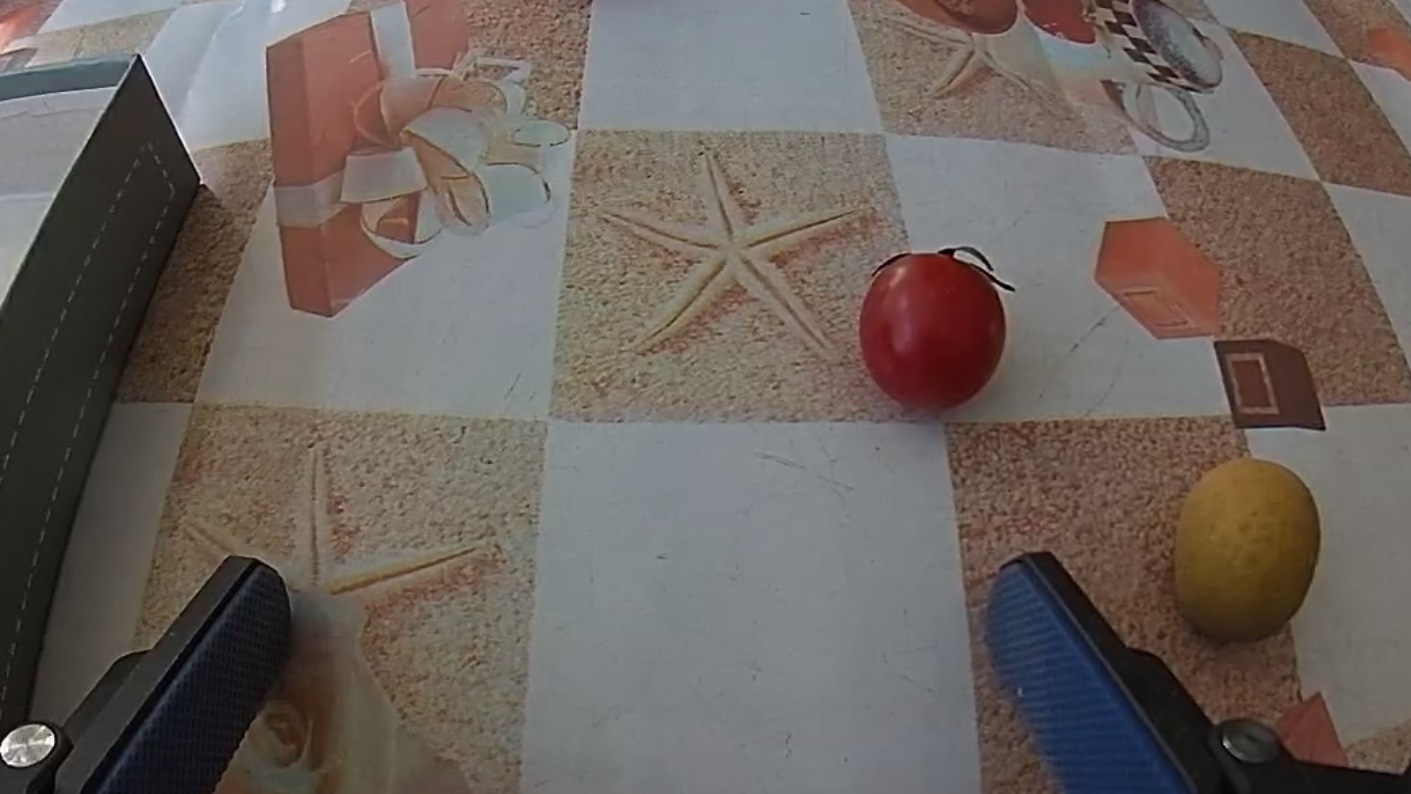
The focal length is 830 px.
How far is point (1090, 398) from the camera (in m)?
0.13
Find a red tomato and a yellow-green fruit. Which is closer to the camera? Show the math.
Red tomato: at (929, 323), depth ~ 11.5 cm
Yellow-green fruit: at (1245, 543), depth ~ 9.2 cm
Comparison: 9.2 < 11.5
Closer to the camera: yellow-green fruit
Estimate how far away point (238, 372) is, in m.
0.13
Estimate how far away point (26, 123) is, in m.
0.14
